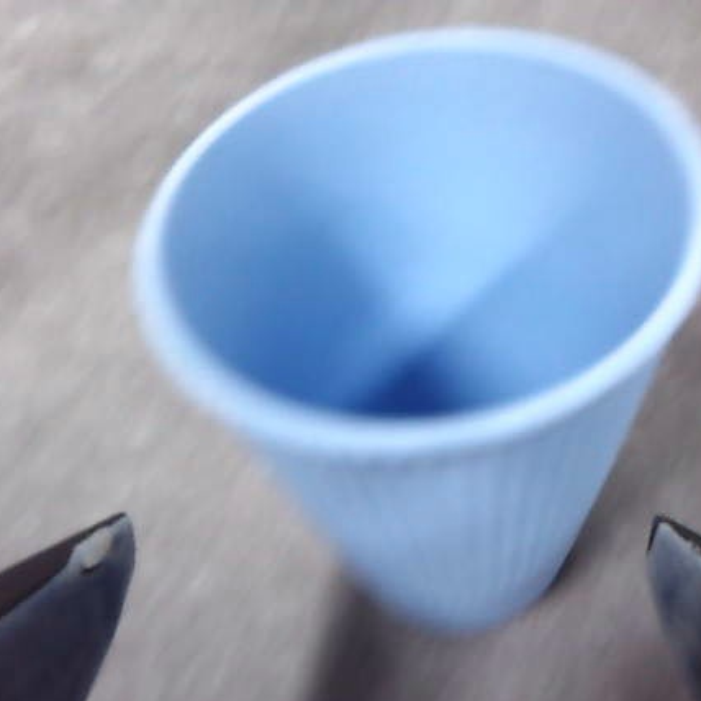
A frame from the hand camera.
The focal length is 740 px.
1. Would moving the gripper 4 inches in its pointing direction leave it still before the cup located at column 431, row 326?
no
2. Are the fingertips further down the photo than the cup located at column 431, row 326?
yes
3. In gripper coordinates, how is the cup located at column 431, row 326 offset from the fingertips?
right by 0.3 inches / up by 1.0 inches / forward by 1.7 inches
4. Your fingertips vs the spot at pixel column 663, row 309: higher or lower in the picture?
lower
